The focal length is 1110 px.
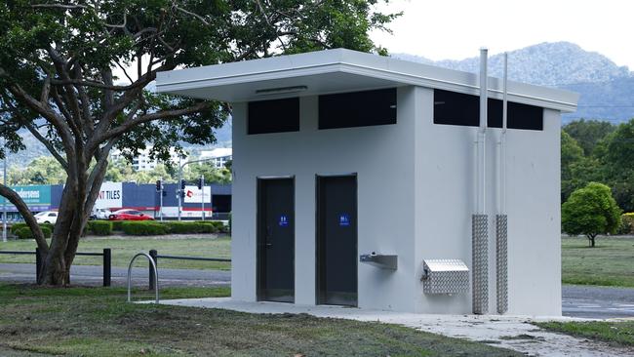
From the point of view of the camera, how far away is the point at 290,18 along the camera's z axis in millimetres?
24438

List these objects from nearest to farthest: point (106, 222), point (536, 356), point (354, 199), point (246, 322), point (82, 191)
1. point (536, 356)
2. point (246, 322)
3. point (354, 199)
4. point (82, 191)
5. point (106, 222)

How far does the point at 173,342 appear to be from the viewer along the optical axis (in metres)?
13.2

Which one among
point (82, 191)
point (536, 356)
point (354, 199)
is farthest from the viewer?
point (82, 191)

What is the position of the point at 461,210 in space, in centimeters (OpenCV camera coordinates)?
(242, 53, 1861)

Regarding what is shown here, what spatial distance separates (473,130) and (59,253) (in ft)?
39.8

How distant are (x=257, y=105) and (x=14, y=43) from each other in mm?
4988

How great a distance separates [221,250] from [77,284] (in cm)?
2444

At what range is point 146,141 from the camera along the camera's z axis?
2977 centimetres

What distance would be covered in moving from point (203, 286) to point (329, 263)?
1020 centimetres

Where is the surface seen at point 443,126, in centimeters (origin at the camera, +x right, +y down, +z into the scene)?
(209, -86, 1839)

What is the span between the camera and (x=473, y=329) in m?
15.0

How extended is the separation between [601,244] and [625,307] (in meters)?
39.1

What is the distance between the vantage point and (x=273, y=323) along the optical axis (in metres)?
15.4

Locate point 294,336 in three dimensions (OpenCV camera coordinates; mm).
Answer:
(-286, 1969, 13898)

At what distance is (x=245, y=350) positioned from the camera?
12516 millimetres

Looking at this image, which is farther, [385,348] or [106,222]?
[106,222]

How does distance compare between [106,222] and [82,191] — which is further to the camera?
[106,222]

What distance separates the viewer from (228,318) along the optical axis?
53.1 ft

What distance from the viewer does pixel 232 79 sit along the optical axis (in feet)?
59.4

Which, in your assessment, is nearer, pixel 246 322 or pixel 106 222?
pixel 246 322

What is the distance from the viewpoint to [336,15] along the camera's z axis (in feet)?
78.1

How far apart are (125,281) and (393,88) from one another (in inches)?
579
